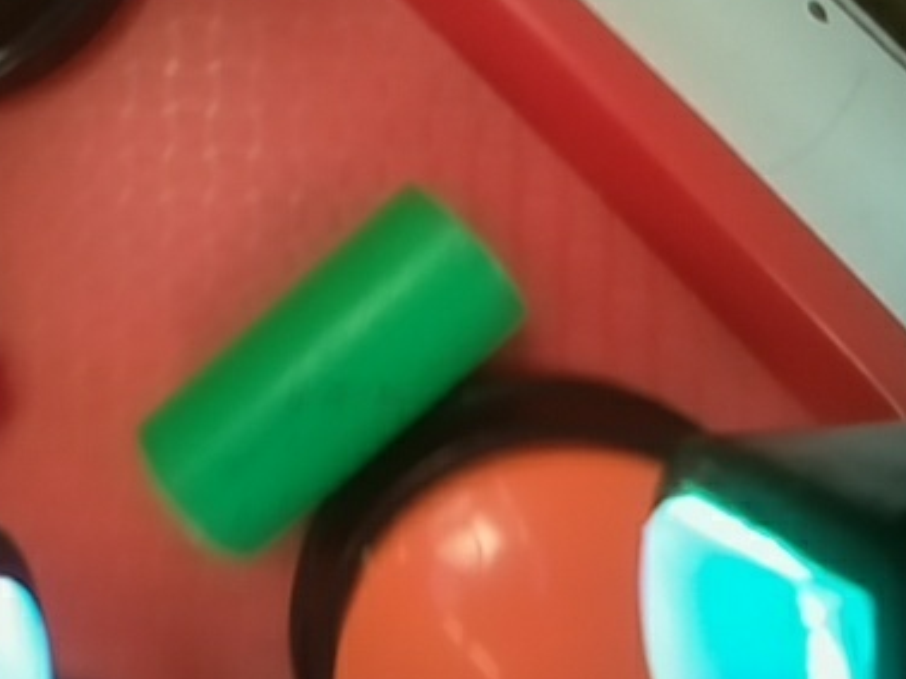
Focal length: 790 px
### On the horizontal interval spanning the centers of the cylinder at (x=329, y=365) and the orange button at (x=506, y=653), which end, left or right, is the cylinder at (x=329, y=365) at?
Left

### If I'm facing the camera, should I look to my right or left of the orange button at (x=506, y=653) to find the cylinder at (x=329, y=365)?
Right

